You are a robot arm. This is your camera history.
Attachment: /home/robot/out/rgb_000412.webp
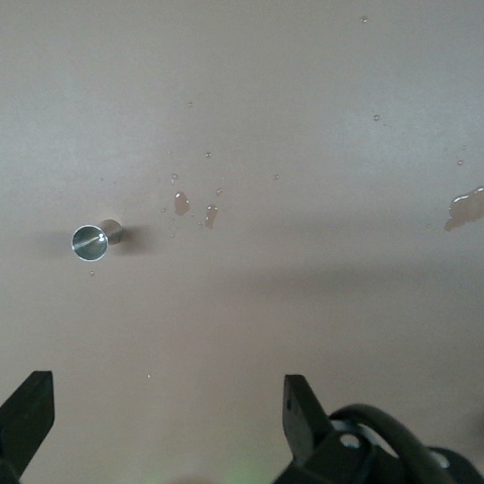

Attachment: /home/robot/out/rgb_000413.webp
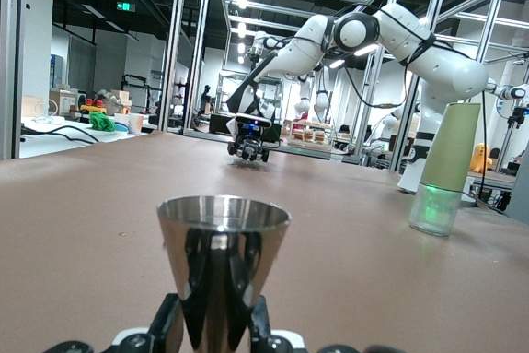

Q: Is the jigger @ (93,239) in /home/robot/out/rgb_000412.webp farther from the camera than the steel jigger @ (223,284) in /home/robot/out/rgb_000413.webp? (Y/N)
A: Y
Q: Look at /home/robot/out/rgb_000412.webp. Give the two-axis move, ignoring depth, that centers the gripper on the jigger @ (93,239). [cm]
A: Left: 12.7 cm / up: 3.9 cm
